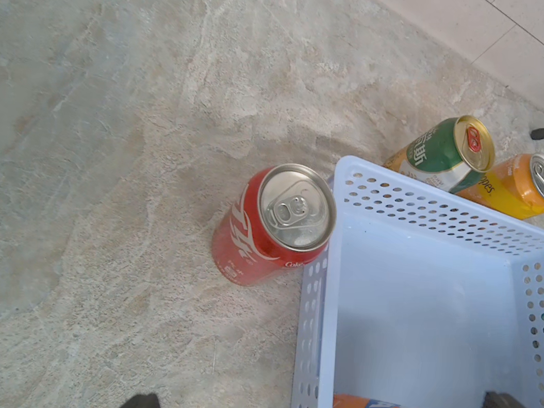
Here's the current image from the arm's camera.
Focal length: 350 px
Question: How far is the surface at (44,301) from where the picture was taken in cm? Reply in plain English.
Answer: About 25.4 cm.

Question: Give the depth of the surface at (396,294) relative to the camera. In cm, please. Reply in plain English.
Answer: Looks like 34.6 cm.

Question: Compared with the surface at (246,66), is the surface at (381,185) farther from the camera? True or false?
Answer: False.

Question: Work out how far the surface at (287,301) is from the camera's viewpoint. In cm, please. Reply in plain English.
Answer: Estimated at 30.7 cm.

